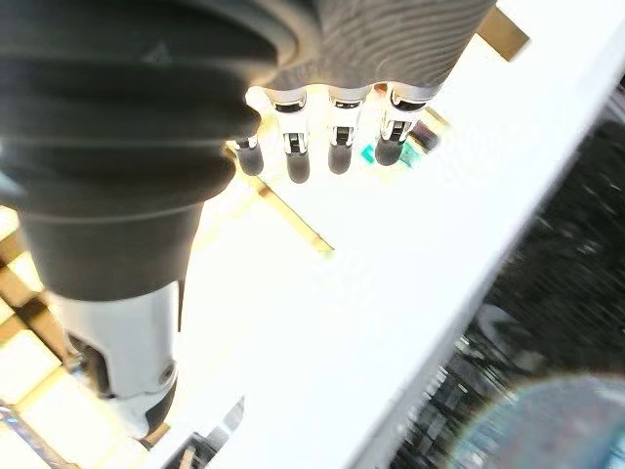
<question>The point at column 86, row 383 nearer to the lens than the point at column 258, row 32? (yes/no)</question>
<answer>no</answer>
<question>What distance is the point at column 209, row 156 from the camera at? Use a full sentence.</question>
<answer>Measured from the camera, the point at column 209, row 156 is 0.056 metres away.</answer>
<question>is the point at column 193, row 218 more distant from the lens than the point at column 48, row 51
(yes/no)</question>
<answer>yes</answer>
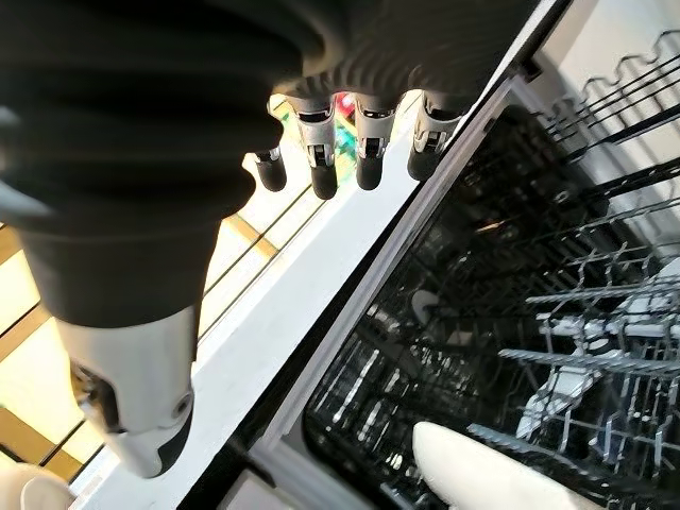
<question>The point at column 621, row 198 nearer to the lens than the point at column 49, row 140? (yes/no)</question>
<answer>no</answer>
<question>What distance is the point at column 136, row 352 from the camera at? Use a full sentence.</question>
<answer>Measured from the camera, the point at column 136, row 352 is 0.063 metres away.</answer>
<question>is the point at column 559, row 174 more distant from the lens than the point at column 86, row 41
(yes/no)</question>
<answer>yes</answer>
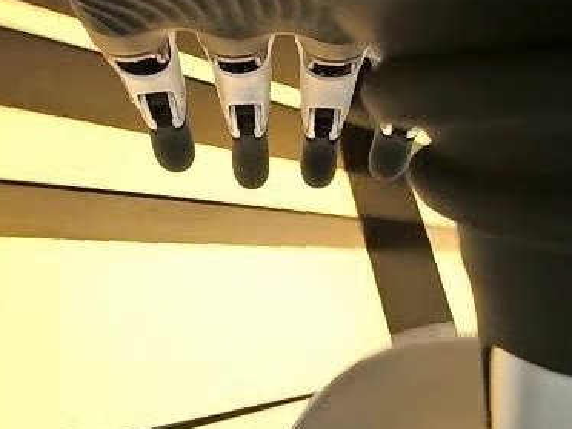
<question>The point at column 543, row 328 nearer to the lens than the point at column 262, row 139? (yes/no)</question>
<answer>yes</answer>
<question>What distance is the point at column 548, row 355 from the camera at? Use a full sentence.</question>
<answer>Measured from the camera, the point at column 548, row 355 is 0.067 metres away.</answer>
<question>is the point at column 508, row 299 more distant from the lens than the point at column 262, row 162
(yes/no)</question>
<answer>no</answer>
